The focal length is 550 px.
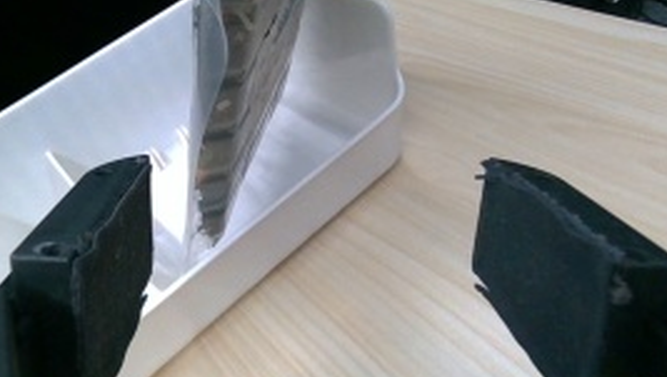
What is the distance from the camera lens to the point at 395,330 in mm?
252

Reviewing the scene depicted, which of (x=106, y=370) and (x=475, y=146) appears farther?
(x=475, y=146)

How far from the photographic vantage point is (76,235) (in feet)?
0.22

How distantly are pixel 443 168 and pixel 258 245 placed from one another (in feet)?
0.38

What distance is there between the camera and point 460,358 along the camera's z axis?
239 millimetres

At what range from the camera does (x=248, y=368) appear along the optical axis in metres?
0.25

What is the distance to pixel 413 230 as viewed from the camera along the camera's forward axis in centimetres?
28.7

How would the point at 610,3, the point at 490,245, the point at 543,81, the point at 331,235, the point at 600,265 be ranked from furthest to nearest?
1. the point at 610,3
2. the point at 543,81
3. the point at 331,235
4. the point at 490,245
5. the point at 600,265

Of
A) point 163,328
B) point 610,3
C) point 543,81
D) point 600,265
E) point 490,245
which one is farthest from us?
point 610,3

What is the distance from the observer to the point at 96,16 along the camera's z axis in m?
0.88

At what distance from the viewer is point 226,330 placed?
0.27 meters

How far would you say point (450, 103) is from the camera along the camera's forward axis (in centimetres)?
34.5

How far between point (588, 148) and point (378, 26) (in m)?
0.13

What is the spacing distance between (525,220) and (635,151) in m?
0.24

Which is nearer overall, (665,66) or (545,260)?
(545,260)

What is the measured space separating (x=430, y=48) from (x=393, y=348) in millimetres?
222

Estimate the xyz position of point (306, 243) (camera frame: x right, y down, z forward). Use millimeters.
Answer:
(-16, 29, 293)

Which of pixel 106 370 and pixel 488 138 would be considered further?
pixel 488 138

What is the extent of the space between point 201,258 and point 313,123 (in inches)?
5.62

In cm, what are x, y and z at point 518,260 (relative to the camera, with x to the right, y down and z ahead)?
(3.0, 1.2, 9.4)

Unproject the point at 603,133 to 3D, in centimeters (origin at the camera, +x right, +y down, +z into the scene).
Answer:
(14.2, -3.0, 30.8)

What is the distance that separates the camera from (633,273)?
7.1 cm

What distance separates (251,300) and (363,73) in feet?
0.48
